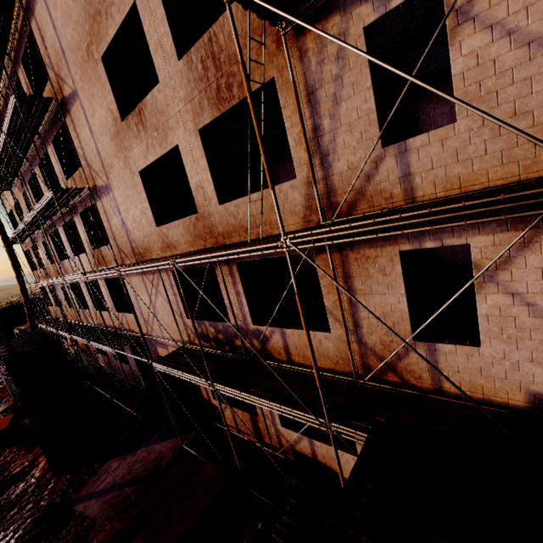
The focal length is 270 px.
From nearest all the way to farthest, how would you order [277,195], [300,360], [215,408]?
1. [277,195]
2. [300,360]
3. [215,408]

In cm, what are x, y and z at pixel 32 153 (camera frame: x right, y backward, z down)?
(-1484, -1688, -730)

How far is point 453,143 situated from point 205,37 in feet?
20.9

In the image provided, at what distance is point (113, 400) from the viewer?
57.4 ft

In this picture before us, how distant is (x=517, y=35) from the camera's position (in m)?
3.68

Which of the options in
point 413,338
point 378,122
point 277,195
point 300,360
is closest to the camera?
point 378,122

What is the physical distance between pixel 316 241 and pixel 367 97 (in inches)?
118

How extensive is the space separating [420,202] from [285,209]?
10.1 feet

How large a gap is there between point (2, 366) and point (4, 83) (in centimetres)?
3075

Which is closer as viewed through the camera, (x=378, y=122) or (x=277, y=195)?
(x=378, y=122)

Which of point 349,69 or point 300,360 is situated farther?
point 300,360

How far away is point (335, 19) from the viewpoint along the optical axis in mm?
4922

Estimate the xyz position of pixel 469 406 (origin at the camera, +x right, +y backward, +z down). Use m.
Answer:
(3.89, -5.32, 2.65)

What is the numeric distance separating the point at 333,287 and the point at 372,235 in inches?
113

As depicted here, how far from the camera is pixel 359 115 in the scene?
16.9 feet

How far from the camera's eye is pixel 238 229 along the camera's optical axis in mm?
8078

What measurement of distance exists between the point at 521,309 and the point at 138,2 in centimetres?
1199

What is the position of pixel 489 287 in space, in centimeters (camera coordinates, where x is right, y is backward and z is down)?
(380, -472, 27)

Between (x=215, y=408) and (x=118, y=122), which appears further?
(x=215, y=408)

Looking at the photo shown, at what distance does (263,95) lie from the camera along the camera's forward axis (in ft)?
17.8

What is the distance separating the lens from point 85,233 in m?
16.0

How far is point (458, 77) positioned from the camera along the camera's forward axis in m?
4.16

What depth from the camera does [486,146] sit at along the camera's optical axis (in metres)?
4.20
